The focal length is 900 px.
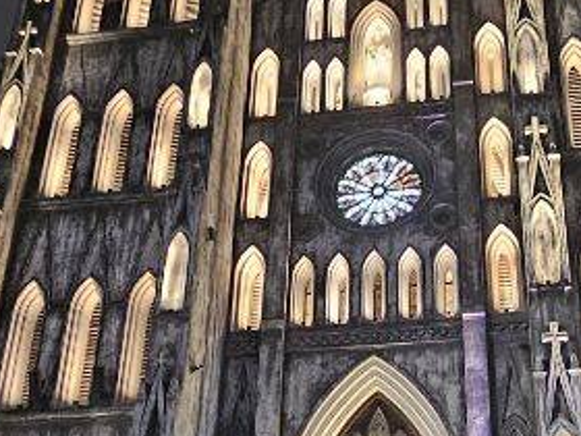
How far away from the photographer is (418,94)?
20980 millimetres

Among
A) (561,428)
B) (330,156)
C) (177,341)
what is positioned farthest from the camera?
(330,156)

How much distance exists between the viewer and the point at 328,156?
68.0ft

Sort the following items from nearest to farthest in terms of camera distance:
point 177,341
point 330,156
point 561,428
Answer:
point 561,428, point 177,341, point 330,156

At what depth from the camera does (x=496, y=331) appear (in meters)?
16.9

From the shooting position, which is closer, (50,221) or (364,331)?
(364,331)

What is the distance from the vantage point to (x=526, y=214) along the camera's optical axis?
56.1 ft

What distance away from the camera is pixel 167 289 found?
18158mm

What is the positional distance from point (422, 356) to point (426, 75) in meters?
7.12

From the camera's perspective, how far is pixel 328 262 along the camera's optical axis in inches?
758

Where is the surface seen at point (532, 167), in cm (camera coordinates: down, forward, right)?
(-100, 1762, 487)

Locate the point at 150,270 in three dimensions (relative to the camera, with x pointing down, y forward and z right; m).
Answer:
(1.17, 19.66, -2.86)

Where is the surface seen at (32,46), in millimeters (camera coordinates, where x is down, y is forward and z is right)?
(-4103, 23612, -6151)

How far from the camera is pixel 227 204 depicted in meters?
20.1

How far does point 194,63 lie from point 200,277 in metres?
5.86

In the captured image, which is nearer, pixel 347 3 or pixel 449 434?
pixel 449 434

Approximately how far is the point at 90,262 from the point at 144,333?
2.34 m

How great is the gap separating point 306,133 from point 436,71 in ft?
11.0

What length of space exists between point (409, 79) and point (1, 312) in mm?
10416

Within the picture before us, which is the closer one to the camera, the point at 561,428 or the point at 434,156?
the point at 561,428

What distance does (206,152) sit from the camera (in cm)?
1980

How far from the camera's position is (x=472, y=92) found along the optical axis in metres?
20.0

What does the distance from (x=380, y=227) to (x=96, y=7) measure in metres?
10.8
